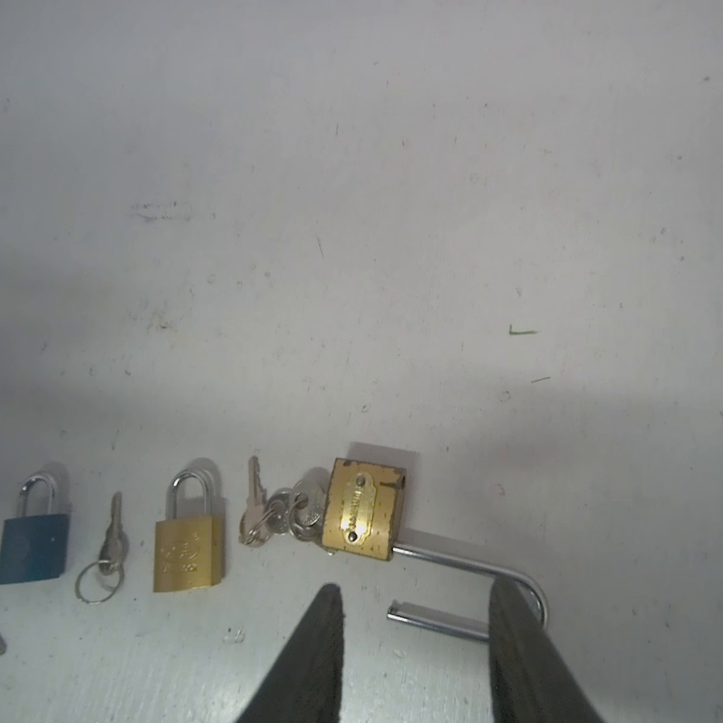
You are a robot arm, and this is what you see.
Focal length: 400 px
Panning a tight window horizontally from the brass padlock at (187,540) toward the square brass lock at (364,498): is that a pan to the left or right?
Right.

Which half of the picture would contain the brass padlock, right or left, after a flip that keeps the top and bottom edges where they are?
Right.

